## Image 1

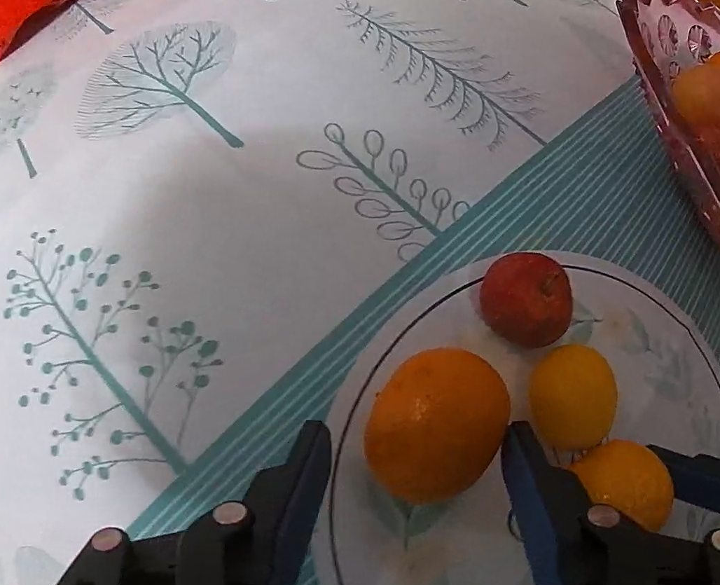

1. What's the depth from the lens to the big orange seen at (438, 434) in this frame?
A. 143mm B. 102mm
B
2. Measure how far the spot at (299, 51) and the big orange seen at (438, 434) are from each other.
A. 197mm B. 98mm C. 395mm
A
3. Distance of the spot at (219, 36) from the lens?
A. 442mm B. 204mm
B
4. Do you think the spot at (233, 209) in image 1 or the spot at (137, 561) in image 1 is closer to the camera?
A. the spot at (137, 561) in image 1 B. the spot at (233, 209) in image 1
A
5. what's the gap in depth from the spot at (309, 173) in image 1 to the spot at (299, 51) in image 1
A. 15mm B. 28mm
B
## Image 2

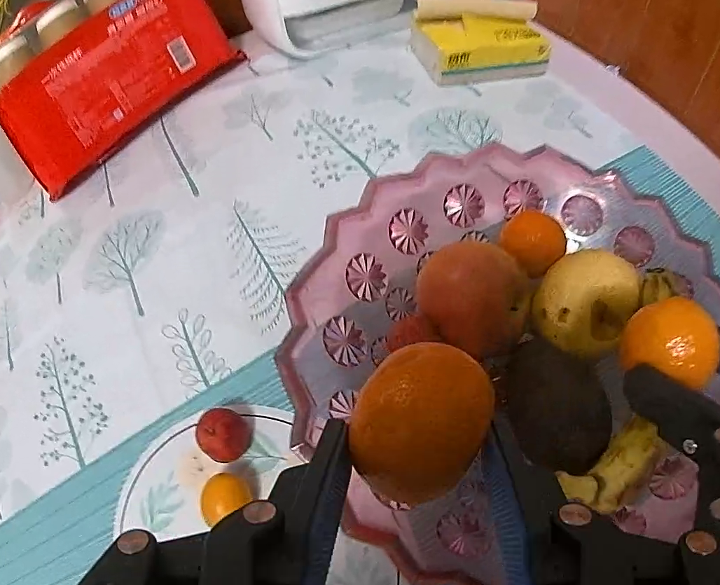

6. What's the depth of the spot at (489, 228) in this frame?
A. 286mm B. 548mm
A
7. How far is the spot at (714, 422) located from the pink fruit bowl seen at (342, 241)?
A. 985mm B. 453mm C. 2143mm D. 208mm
D
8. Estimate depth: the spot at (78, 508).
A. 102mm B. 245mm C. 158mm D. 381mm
B
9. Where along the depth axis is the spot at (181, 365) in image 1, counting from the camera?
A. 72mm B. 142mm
B
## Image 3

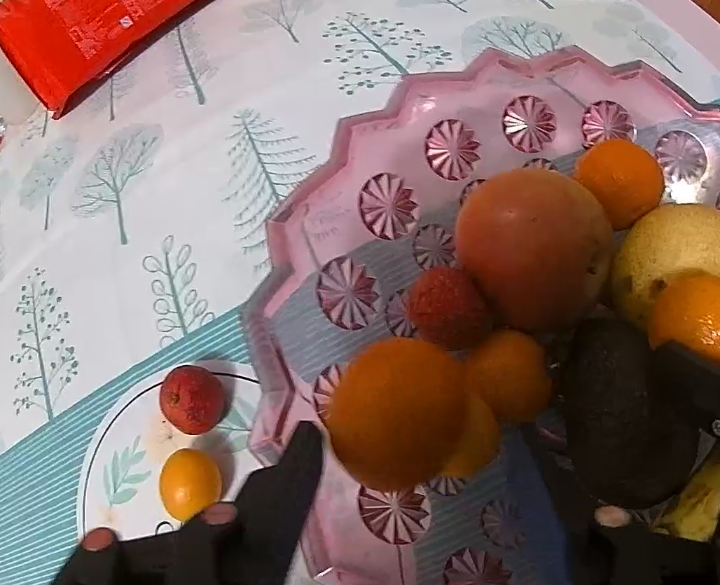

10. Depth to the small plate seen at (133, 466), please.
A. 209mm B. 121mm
A
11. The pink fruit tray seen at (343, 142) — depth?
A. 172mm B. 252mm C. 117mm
A
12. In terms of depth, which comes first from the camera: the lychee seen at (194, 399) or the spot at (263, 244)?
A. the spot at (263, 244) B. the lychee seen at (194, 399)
B
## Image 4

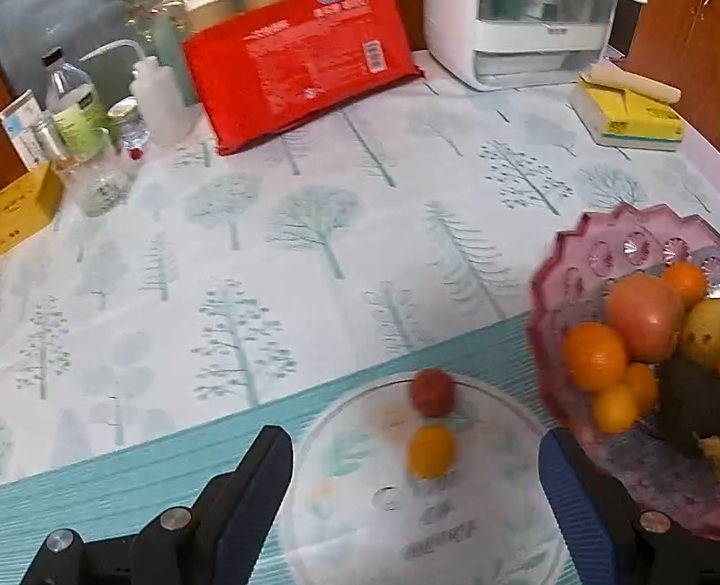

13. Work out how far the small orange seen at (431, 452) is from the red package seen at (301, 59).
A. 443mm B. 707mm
A
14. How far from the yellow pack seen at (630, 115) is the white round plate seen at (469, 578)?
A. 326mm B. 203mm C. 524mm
C
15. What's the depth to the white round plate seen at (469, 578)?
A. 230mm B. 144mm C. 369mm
A
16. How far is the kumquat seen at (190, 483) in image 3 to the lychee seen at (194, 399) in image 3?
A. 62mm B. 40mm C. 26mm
B
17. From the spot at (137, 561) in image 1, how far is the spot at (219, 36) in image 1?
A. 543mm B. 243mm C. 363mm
B
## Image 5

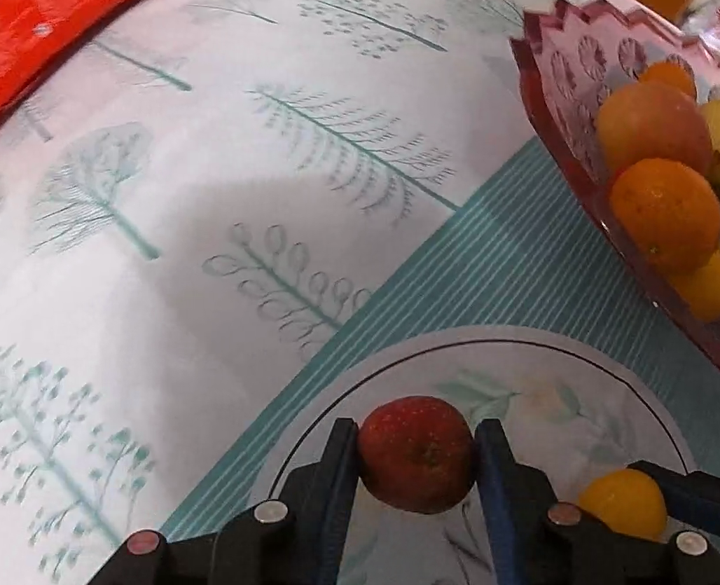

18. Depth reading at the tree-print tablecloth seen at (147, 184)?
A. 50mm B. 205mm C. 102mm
B
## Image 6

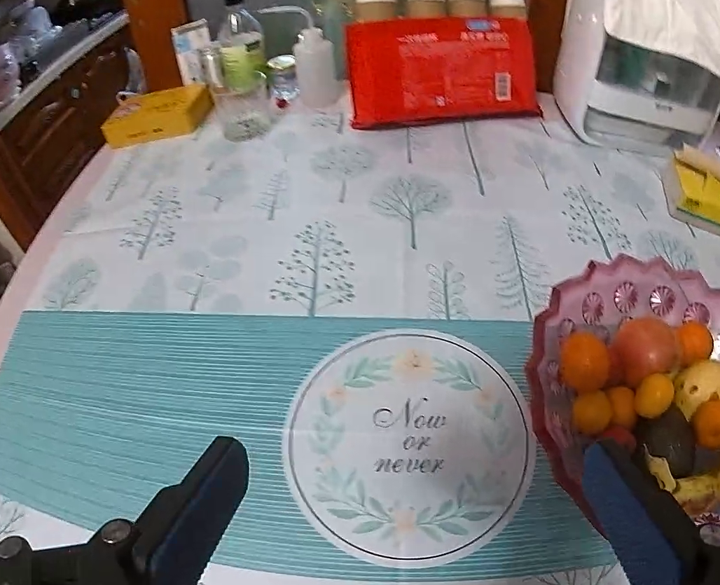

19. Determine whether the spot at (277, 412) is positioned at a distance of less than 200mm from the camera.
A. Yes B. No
B
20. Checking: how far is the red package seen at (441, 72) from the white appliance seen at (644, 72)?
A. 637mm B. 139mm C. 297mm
C
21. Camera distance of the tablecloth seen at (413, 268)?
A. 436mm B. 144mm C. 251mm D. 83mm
A
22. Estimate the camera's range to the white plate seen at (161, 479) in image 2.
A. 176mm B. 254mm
B
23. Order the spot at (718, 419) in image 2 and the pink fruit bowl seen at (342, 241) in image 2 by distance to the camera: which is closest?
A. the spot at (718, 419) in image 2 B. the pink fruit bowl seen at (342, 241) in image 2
A
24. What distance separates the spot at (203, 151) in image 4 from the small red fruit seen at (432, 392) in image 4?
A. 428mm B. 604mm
A
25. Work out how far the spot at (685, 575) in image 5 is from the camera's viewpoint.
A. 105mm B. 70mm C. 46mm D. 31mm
C
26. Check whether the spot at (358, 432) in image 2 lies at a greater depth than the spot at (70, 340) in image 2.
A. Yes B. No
B
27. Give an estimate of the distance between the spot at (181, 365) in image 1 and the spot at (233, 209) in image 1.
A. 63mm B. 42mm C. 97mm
A
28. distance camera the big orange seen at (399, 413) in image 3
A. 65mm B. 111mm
B
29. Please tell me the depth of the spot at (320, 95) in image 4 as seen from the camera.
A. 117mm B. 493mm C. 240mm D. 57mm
B
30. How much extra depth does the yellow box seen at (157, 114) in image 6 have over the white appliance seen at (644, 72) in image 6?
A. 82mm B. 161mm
B
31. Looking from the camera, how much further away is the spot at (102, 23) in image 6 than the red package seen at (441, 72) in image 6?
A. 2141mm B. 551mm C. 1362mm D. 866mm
D
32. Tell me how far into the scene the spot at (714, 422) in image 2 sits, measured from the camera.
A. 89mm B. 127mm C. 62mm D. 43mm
A
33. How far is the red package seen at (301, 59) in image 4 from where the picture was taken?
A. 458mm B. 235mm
A
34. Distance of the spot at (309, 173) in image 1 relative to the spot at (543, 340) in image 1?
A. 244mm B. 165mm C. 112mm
C
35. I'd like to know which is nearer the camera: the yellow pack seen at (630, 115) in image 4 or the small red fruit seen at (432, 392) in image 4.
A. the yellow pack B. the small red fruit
B
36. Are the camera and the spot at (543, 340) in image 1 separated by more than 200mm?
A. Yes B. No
B
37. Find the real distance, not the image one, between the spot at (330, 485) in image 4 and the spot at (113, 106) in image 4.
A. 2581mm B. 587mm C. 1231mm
B
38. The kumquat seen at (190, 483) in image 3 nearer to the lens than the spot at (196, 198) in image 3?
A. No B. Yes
B
